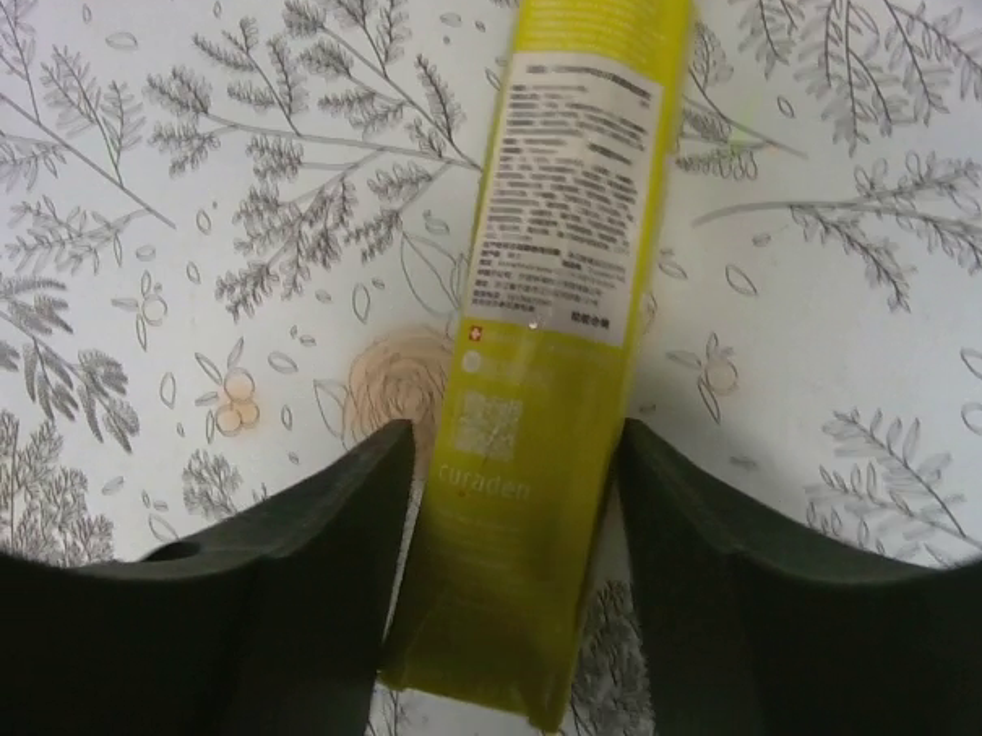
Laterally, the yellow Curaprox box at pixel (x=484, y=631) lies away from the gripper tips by 0.5 cm to the left.
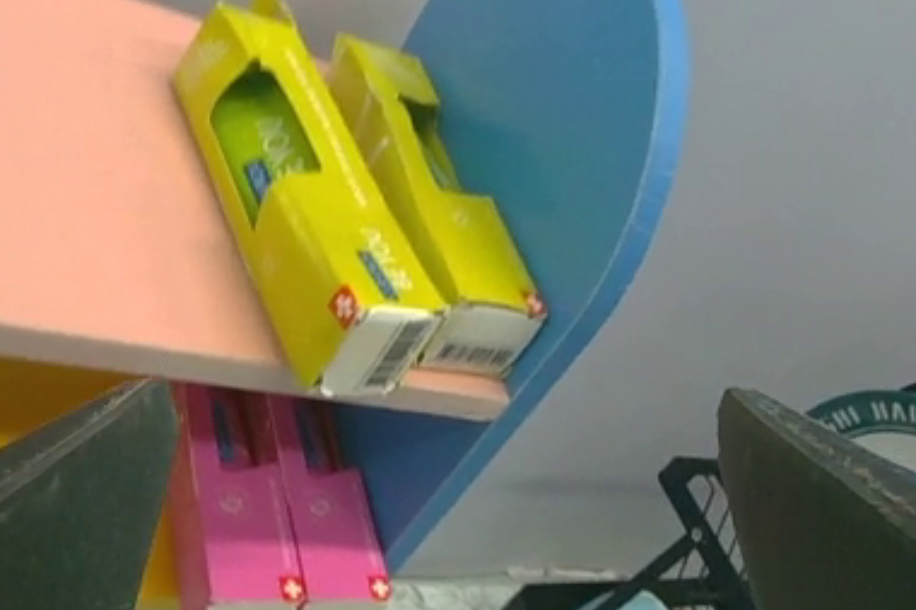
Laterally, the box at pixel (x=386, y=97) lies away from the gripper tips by 2.5 cm to the left.
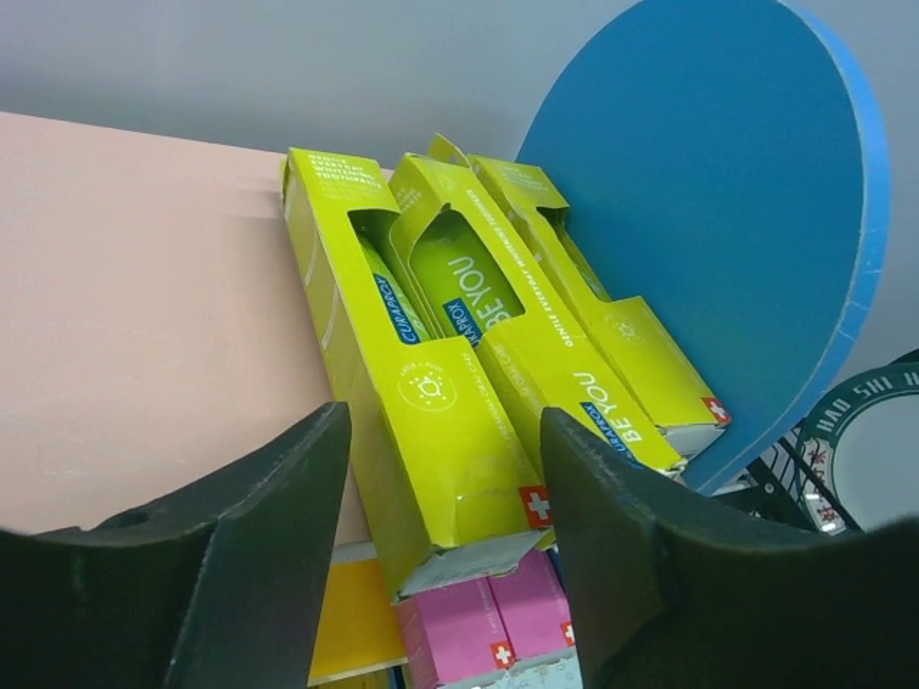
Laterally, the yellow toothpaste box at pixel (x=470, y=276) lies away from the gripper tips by 0.9 cm to the right.
